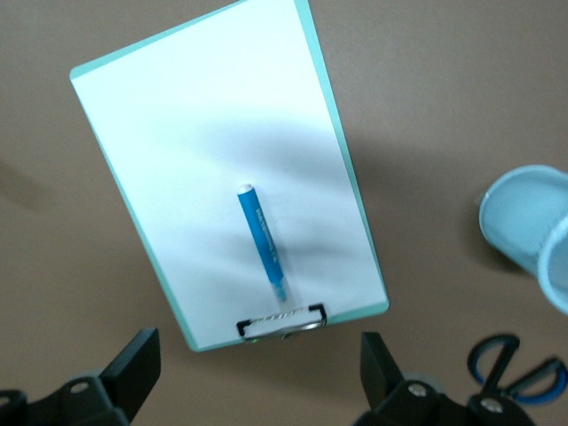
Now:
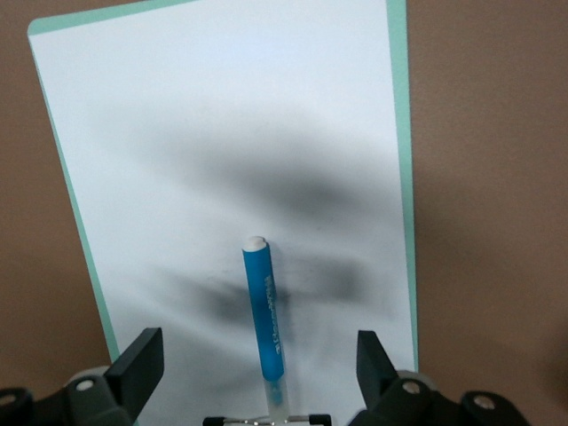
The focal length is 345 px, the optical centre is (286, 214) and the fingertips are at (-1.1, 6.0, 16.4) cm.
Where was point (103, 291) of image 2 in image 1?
[151, 245]
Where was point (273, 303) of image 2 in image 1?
[266, 227]
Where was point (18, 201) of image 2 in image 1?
[79, 192]
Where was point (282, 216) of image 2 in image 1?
[259, 167]
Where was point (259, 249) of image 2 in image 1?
[247, 191]
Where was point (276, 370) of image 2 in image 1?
[277, 274]
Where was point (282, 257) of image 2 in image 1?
[265, 195]
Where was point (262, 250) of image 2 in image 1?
[249, 192]
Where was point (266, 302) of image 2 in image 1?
[260, 226]
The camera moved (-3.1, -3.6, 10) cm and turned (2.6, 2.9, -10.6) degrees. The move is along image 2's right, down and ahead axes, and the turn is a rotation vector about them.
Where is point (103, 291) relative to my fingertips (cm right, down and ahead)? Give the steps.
In image 1: (151, 245)
Lens distortion: small
With the camera's turn undone = (151, 245) rotated by (-2.6, -2.9, 10.6) degrees = (125, 234)
Parallax in y = 234 - 291 = -57 px
Pixels from centre = 234 - 214 = 20 px
Depth = (focal length · move down - pixels from centre · move ahead) / parallax = (345 · (-3.6) - 20 · 10) / (-57) = (-1242 - 200) / (-57) = -1442 / (-57) = 25.3 cm
Right of the camera ≈ -13.6 cm
Down from the camera ≈ 5.7 cm
From the fingertips = (right, down, depth) - fingertips = (-13.6, 5.7, 25.3) - (-1.1, 6.0, 16.4) = (-12.5, -0.3, 8.9) cm
Between the fingers? no
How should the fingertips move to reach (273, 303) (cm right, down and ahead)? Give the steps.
In image 1: (266, 227)
Lens distortion: small
With the camera's turn undone = (266, 227) rotated by (-2.6, -2.9, 10.6) degrees = (245, 237)
Parallax in y = 237 - 303 = -66 px
Pixels from centre = 237 - 214 = 23 px
Depth = (focal length · move down - pixels from centre · move ahead) / parallax = (345 · (-3.6) - 23 · 10) / (-66) = (-1242 - 230) / (-66) = -1472 / (-66) = 22.3 cm
Right of the camera = (x - centre x) · depth / focal length = (273 - 286) · 22.3 / 345 = -0.8 cm
Down from the camera = (y - centre y) · depth / focal length = (303 - 214) · 22.3 / 345 = 5.8 cm
From the fingertips = (right, down, depth) - fingertips = (-0.8, 5.8, 22.3) - (-1.1, 6.0, 16.4) = (0.3, -0.2, 5.9) cm
Between the fingers? no
